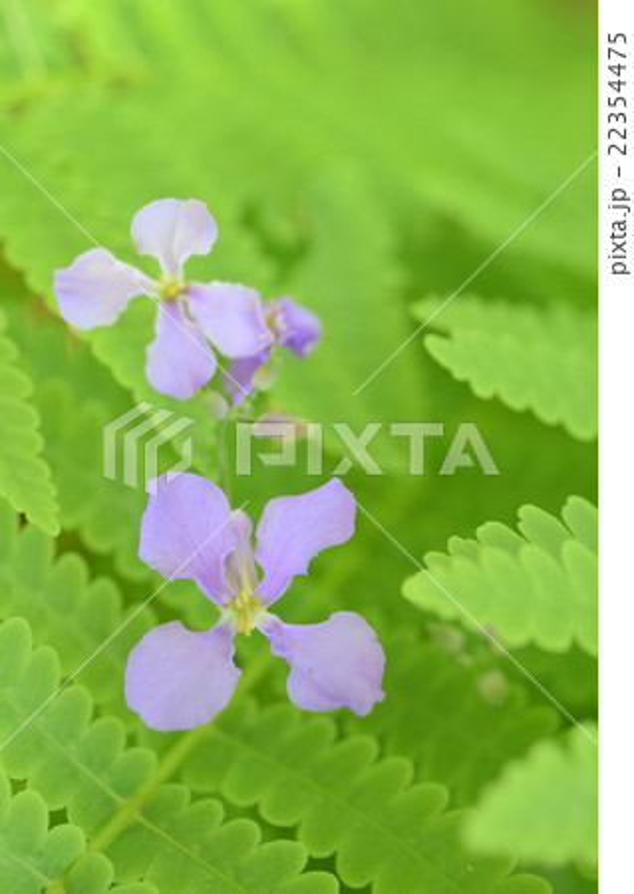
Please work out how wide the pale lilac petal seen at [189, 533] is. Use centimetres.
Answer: 1.1 cm
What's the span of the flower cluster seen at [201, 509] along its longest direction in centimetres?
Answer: 6.1 cm
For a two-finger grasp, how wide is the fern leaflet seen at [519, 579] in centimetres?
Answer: 1.5 cm
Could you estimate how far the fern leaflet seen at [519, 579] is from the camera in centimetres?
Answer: 18.3 cm
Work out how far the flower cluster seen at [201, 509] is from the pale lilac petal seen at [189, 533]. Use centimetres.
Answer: 0.3 cm
